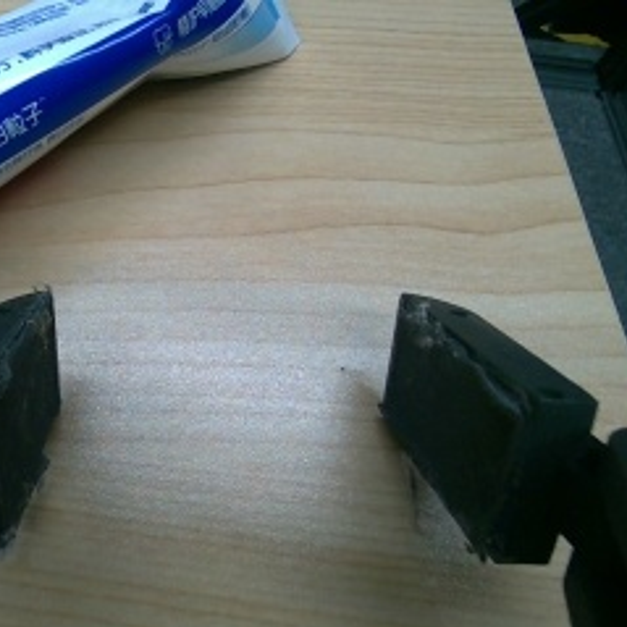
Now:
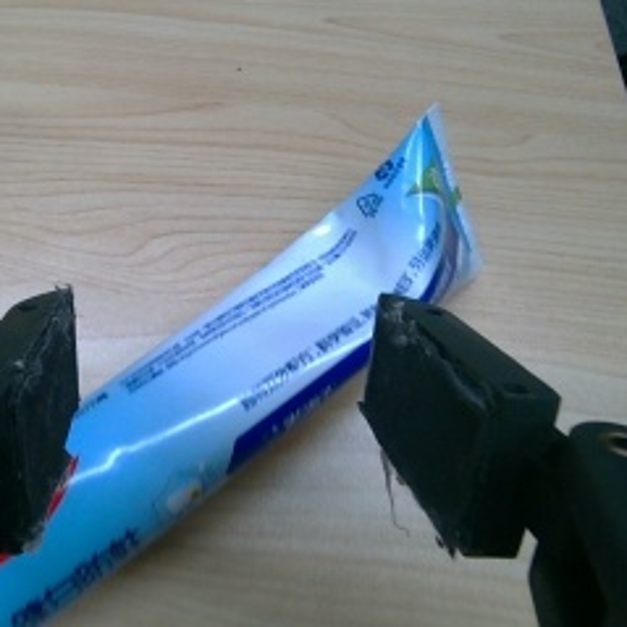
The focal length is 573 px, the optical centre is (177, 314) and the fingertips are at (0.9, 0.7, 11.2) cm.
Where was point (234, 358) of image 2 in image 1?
out of view
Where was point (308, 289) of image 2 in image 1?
[41, 24]
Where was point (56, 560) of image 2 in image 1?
out of view
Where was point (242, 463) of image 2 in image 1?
out of view
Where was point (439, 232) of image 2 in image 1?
out of view
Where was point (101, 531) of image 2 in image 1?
out of view
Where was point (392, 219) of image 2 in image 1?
out of view
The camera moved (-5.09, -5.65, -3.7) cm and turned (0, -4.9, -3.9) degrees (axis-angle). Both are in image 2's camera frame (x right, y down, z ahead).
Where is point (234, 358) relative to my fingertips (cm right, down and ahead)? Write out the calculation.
In image 1: out of view, so can't triangulate
Depth ≈ 14.2 cm
Right of the camera = (x − centre x) × depth ÷ focal length = (234 − 177) × 14.2 ÷ 573 = 1.4 cm
Down from the camera = (y − centre y) × depth ÷ focal length = (358 − 314) × 14.2 ÷ 573 = 1.1 cm
From the fingertips = (right, down, depth) − fingertips = (1.4, 1.1, 14.2) − (0.9, 0.7, 11.2) = (0.5, 0.4, 3.0) cm
Would closing now pinch that exact spot? no
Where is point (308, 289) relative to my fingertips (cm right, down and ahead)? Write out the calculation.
In image 1: (41, 24)
Lens distortion: small
With the camera's turn undone = (41, 24) rotated by (0, 4.9, 3.9) degrees = (111, 22)
Parallax in y = 22 − 289 = -267 px
Pixels from centre = 22 − 314 = -292 px
Depth = (focal length × move down − pixels from centre × move ahead) ÷ parallax = (573 × (-5.65) − (-292) × (-3.7)) ÷ (-267) = (-3237.45 − 1080.4) ÷ (-267) = -4317.85 ÷ (-267) = 16.2 cm
Right of the camera = (x − centre x) × depth ÷ focal length = (308 − 177) × 16.2 ÷ 573 = 3.7 cm
Down from the camera = (y − centre y) × depth ÷ focal length = (289 − 314) × 16.2 ÷ 573 = -0.7 cm
From the fingertips = (right, down, depth) − fingertips = (3.7, -0.7, 16.2) − (0.9, 0.7, 11.2) = (2.8, -1.4, 5.0) cm
Would closing now pinch that exact spot? no
